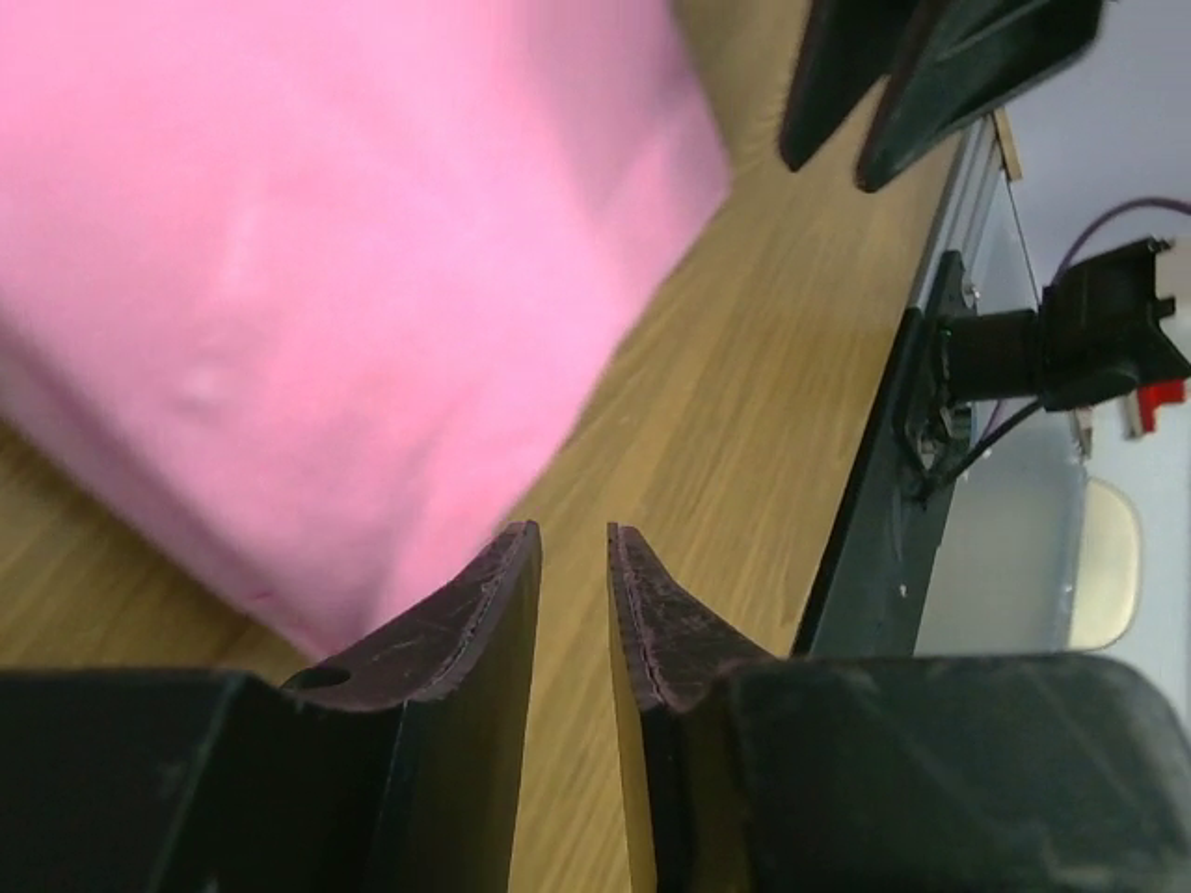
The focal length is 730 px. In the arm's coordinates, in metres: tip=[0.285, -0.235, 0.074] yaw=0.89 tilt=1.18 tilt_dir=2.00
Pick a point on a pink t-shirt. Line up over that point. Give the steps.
Pink t-shirt: at (335, 242)
Spot straight below the gripper: (395, 533)
Offset right in the image ≈ -0.021 m
Offset up in the image ≈ 0.074 m
Image right, in the arm's axes = (cos(yaw), sin(yaw)) = (cos(0.89), sin(0.89)) = (0.629, 0.777)
Image up, in the arm's axes = (-sin(yaw), cos(yaw)) = (-0.777, 0.629)
Move = offset right × image right + offset up × image up = -0.021 × (0.629, 0.777) + 0.074 × (-0.777, 0.629) = (-0.071, 0.030) m
New position = tip + move = (0.285, -0.235) + (-0.071, 0.030) = (0.214, -0.205) m
Distance to move = √((-0.071)² + 0.030²) = 0.077 m
Already lined up (within 0.02 m)? 0.077 ≥ 0.02, so no
